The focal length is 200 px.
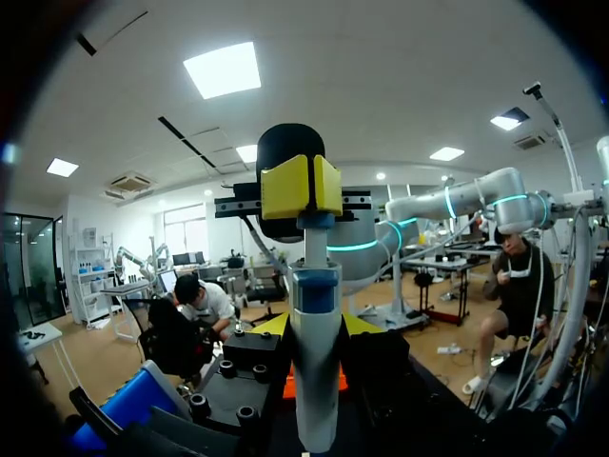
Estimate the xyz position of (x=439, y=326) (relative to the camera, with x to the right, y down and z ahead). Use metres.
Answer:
(1.469, 1.031, 1.891)

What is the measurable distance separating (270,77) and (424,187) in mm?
6061

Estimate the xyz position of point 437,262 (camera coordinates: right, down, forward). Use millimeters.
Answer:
(1554, 300, 2212)

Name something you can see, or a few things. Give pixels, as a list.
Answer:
- pipette [314,381]

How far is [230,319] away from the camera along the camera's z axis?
5.174 ft

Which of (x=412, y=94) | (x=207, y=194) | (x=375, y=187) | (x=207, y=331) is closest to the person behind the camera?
(x=207, y=331)

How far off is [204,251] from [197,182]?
2.240 m

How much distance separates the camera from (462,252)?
2.542 metres

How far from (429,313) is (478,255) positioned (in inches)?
53.61

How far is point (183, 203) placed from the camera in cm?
455.1

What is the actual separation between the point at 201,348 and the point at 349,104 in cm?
269.4

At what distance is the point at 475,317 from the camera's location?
178.2 cm

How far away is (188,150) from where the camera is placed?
2328 millimetres

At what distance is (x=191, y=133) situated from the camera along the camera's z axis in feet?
6.354

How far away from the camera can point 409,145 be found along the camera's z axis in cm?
305.3

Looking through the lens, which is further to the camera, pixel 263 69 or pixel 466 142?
pixel 466 142

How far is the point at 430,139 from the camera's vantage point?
2.746 m

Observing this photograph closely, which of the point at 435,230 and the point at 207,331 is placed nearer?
the point at 207,331
